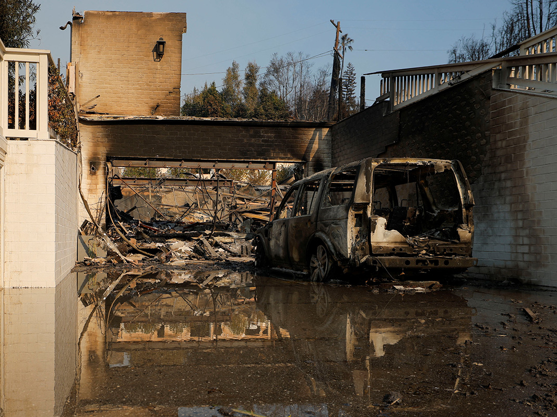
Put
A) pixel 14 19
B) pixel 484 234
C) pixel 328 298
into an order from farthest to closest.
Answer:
pixel 14 19 → pixel 484 234 → pixel 328 298

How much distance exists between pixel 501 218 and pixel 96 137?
1277 cm

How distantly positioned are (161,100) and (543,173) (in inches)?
730

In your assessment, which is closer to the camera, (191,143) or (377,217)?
(377,217)

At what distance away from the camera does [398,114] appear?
13.7 meters

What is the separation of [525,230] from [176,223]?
1491 centimetres

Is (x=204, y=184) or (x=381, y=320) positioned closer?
(x=381, y=320)

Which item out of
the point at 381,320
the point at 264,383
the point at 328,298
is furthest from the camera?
the point at 328,298

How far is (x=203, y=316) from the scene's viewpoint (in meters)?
5.88

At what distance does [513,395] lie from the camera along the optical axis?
3.19m

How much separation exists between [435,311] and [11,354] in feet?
14.9

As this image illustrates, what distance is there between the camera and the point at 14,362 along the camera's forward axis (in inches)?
150

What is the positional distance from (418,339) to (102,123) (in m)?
14.9

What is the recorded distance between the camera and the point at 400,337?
15.9ft

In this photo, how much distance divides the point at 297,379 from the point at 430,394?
0.85m

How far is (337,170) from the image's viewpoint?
8.73 metres

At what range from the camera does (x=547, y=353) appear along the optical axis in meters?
4.25

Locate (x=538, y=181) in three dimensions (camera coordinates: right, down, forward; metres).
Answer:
(4.57, -0.48, 9.29)

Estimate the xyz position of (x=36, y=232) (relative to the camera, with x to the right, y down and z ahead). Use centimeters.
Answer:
(-369, 36, 800)

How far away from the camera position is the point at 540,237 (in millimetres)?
9191

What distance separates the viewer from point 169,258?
14.4 m

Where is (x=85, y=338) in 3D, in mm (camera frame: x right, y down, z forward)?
(-1720, 1160, 4679)

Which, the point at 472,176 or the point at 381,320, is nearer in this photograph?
the point at 381,320
